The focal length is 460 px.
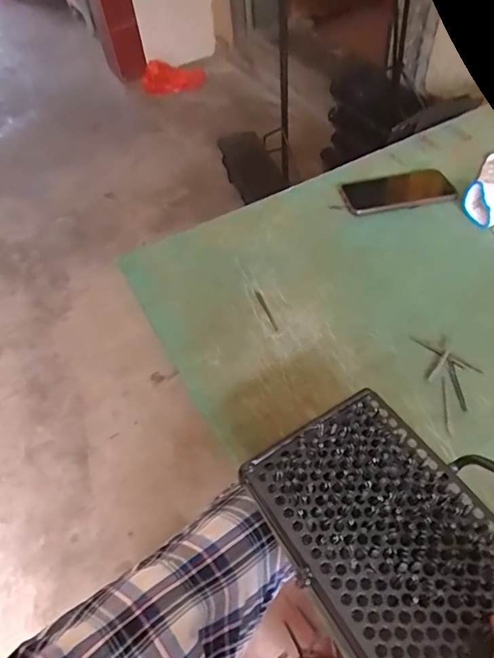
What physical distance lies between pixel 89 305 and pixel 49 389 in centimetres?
31.9

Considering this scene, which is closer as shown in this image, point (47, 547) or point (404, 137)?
point (404, 137)

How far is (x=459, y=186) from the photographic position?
71.4cm

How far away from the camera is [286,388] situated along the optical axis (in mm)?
516

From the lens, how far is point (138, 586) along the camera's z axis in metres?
0.446

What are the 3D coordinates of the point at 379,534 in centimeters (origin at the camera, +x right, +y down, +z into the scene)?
(10.0, 15.5, 34.5)

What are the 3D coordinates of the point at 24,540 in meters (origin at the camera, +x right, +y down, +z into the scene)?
(-0.504, 0.479, 1.036)

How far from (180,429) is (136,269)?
1.996 ft

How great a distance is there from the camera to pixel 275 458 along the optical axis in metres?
0.392

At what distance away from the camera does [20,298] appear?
1.532 m

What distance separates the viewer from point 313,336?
0.560 m

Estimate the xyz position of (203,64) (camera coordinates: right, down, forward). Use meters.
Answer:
(-0.239, -1.442, 2.498)

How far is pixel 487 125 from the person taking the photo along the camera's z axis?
0.811 m

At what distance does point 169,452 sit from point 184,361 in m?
0.652

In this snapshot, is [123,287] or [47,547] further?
[123,287]

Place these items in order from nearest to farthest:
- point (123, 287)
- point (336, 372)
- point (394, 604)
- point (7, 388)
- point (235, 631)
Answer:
point (394, 604)
point (235, 631)
point (336, 372)
point (7, 388)
point (123, 287)

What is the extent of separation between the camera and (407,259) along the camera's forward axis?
63.5 cm

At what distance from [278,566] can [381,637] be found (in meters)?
0.201

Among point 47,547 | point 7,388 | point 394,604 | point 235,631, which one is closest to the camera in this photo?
point 394,604

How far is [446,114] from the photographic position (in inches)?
33.15

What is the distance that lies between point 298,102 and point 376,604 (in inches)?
60.91

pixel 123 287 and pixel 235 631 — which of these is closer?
pixel 235 631

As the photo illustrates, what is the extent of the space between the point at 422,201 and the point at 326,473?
19.37 inches
